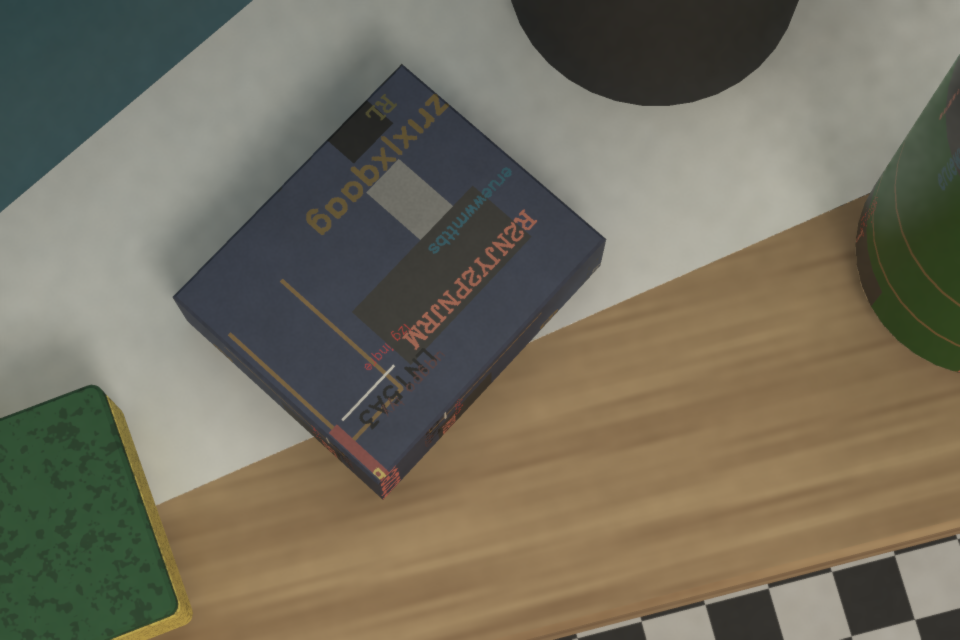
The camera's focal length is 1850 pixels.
What's the camera depth reading for the box at (391,279)? Roughly 0.464 m.
What depth does the camera see the spot at pixel (691,487) at? Roughly 0.478 m.
What's the camera depth reading for the spot at pixel (505,200)? Roughly 0.469 m.
Does the gap between the lens and the spot at pixel (84,206) exceed 1 m? Answer yes or no. No.
Is the spot at pixel (81,326) less than 0.6 m from the camera? Answer yes or no. Yes.
distance from the box at (391,279) to the spot at pixel (505,200)? Roughly 0.035 m.
Guess how far the spot at pixel (404,425) is from the lens. Roughly 0.454 m.
